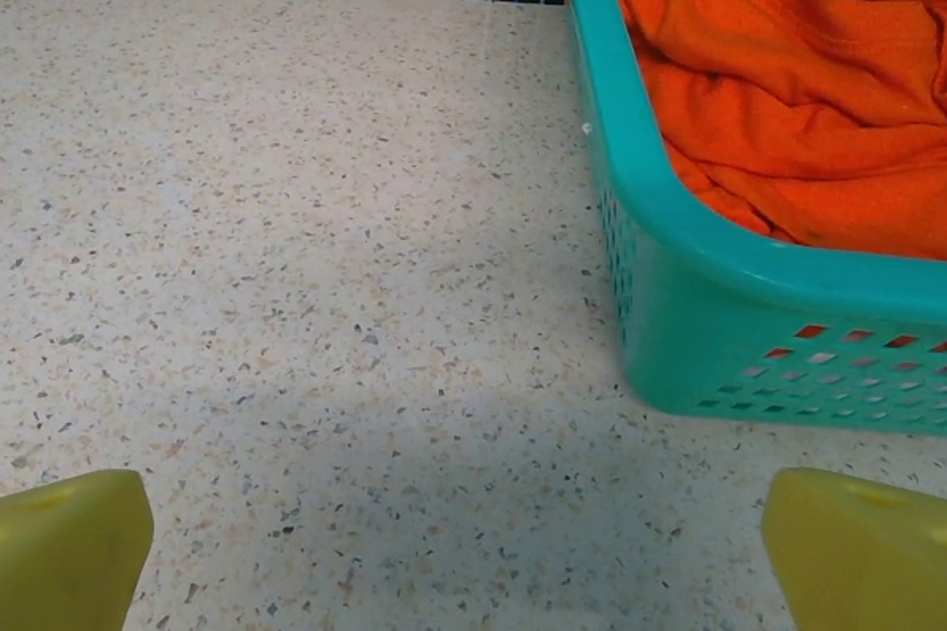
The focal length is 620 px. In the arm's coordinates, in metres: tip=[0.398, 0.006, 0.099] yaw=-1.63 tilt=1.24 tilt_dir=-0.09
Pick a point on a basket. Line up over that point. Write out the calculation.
Basket: at (730, 312)
Going straight down, the gripper lands: below the picture
Offset right in the picture ~ 0.063 m
Offset up in the picture ~ 0.051 m
Picture right, in the arm's axes = (cos(yaw), sin(yaw)) = (cos(-1.63), sin(-1.63)) = (-0.059, -0.998)
Picture up, in the arm's axes = (-sin(yaw), cos(yaw)) = (0.998, -0.059)
Move = offset right * picture right + offset up * picture up = 0.063 * (-0.059, -0.998) + 0.051 * (0.998, -0.059) = (0.047, -0.066) m
Goal = tip + move = (0.398, 0.006) + (0.047, -0.066) = (0.445, -0.060) m
Length of the move = sqrt(0.047**2 + (-0.066)**2) = 0.081 m
Lined up already (within 0.02 m)? 0.081 >= 0.02, so no
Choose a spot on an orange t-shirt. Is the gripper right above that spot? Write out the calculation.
Orange t-shirt: at (793, 58)
Going straight down, the gripper lands: below the picture
Offset right in the picture ~ 0.132 m
Offset up in the picture ~ 0.180 m
Picture right, in the arm's axes = (cos(yaw), sin(yaw)) = (cos(-1.63), sin(-1.63)) = (-0.059, -0.998)
Picture up, in the arm's axes = (-sin(yaw), cos(yaw)) = (0.998, -0.059)
Move = offset right * picture right + offset up * picture up = 0.132 * (-0.059, -0.998) + 0.180 * (0.998, -0.059) = (0.172, -0.142) m
Goal = tip + move = (0.398, 0.006) + (0.172, -0.142) = (0.570, -0.136) m
Length of the move = sqrt(0.172**2 + (-0.142)**2) = 0.223 m
Lined up (within 0.02 m)? 0.223 >= 0.02, so no
